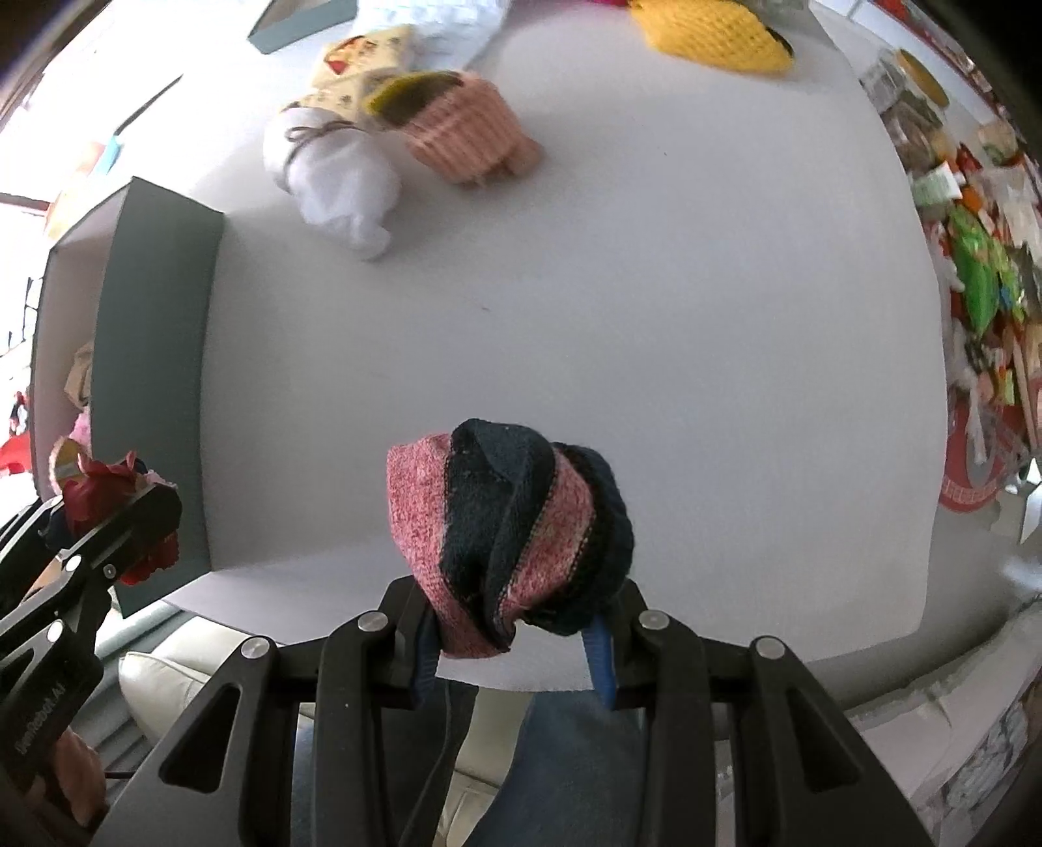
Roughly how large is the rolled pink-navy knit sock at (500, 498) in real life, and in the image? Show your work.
True span ≈ 5.1 cm
Edge pixels: (471, 419), (548, 630)
Span in the image = √((548 - 471)² + (630 - 419)²) = 225 px
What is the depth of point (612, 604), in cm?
8.1
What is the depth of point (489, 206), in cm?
17.0
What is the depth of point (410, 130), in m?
0.128
